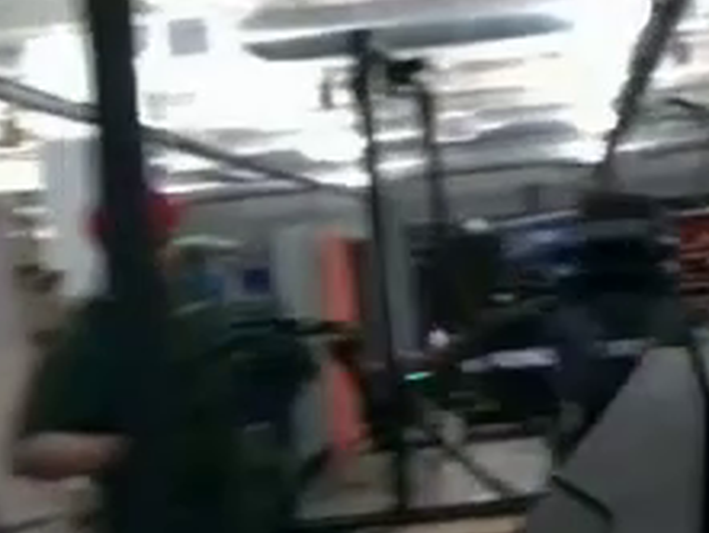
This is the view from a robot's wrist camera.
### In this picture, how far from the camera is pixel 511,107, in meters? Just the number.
5.244

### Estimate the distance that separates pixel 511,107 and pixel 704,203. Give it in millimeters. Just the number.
1138

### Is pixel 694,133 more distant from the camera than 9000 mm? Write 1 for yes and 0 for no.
0

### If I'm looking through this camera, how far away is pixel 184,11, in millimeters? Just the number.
5292

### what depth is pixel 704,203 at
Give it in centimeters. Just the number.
526.0

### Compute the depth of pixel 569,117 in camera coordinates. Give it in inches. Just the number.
204.3

